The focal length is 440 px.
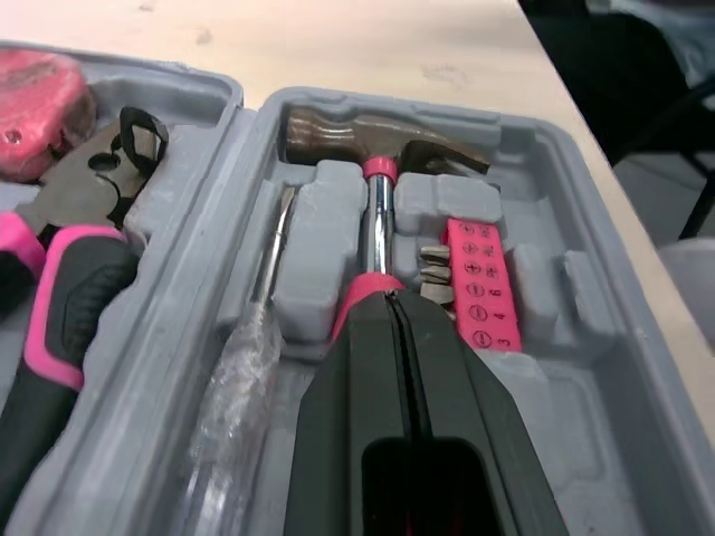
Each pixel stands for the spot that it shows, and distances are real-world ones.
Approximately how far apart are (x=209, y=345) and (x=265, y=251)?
0.03 metres

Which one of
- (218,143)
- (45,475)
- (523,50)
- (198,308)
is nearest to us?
(45,475)

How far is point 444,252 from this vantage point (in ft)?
0.42

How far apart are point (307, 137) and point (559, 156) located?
9.6cm

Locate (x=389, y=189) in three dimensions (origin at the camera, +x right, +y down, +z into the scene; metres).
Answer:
(0.012, -0.026, 0.147)

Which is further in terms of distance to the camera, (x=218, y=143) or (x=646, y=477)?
(x=218, y=143)

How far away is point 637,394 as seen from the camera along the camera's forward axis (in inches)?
4.07

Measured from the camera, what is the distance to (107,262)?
0.11 m

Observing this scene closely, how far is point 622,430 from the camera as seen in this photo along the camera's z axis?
10.4 cm

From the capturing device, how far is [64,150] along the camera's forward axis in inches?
5.77

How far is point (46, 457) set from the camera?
0.08 meters

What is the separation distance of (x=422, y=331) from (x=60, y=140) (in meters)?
0.14

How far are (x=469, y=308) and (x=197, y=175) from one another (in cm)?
9.2

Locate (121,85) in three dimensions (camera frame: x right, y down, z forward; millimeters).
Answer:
(-92, -71, 171)

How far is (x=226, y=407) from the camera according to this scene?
9.6 cm

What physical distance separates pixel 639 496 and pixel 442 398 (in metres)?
0.07

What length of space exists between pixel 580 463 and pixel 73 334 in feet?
0.40

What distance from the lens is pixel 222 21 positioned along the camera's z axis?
255mm

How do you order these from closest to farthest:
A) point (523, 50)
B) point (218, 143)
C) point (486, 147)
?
point (218, 143) < point (486, 147) < point (523, 50)

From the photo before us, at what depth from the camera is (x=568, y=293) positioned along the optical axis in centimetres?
12.6

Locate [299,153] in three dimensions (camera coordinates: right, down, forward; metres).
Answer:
(-0.020, -0.041, 0.159)

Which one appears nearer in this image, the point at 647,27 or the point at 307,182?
the point at 307,182
